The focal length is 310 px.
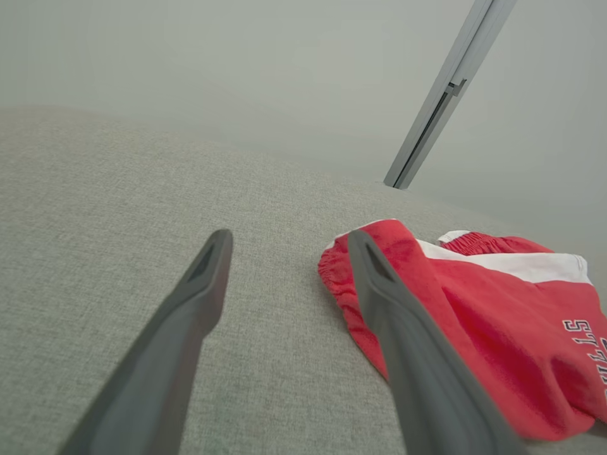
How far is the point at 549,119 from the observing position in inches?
25.31

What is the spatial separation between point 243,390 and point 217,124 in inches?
24.98

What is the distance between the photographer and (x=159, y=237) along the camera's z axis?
225mm

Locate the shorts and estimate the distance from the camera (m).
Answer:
[498,315], 0.190 m

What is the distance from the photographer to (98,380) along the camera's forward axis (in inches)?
5.79

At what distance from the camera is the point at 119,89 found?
651 mm

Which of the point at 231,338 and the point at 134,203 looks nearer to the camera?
the point at 231,338

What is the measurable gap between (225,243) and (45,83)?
0.843 meters

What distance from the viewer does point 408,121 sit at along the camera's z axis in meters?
0.666

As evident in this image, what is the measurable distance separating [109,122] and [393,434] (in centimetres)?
41.4

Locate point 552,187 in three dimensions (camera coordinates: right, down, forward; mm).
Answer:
(601, -97, 733)

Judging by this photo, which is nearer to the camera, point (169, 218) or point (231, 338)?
point (231, 338)

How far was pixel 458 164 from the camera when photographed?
71.7cm

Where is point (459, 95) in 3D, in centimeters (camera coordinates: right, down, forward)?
(32.3, -27.4, 62.6)

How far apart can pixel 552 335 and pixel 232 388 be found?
0.626 ft

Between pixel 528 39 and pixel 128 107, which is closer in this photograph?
pixel 528 39

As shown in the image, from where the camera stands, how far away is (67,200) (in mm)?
230

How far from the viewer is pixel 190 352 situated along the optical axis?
0.070 meters
